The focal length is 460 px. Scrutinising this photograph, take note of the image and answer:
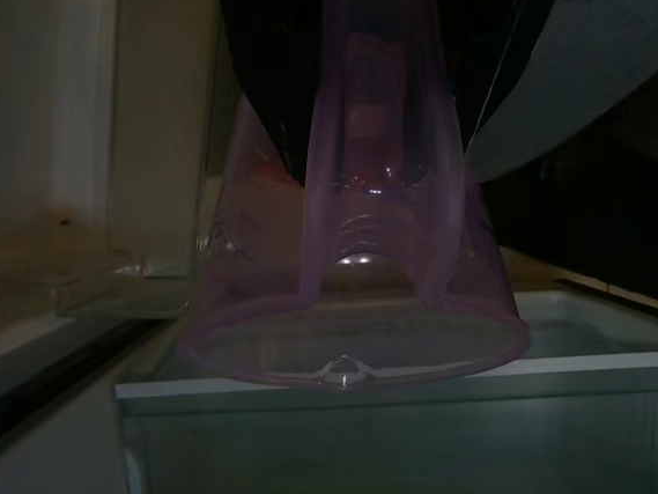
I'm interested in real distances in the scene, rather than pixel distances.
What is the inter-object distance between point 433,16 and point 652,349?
40.1 cm

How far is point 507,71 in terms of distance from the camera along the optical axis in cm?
6.9

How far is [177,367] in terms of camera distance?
392mm

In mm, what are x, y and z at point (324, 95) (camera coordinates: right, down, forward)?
(-1, -23, 69)

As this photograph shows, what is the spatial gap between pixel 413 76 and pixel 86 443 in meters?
0.339

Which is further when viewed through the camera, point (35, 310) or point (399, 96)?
point (35, 310)

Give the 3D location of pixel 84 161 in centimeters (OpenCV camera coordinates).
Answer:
(-16.6, -5.8, 31.2)

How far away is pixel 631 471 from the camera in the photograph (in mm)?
394

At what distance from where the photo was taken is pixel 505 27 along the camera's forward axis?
0.207 ft

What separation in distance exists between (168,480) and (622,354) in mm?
381

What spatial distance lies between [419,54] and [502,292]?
0.053m

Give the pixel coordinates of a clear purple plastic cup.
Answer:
(354, 295)

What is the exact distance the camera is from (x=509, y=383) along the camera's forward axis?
0.373m

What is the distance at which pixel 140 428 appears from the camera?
14.59 inches

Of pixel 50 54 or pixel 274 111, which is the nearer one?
pixel 274 111

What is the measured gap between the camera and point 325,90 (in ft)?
0.225

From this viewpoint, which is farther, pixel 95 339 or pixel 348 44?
pixel 95 339

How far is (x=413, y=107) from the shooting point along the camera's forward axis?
7.3 centimetres
